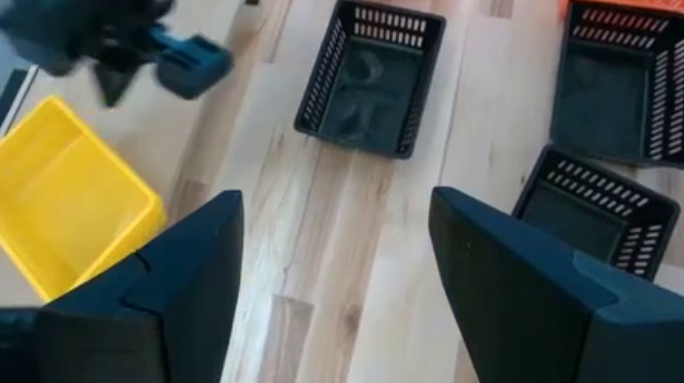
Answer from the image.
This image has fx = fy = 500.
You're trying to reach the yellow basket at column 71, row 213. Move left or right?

Left

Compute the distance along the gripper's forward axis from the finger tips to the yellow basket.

319 mm

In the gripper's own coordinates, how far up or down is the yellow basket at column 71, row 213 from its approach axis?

185 mm down

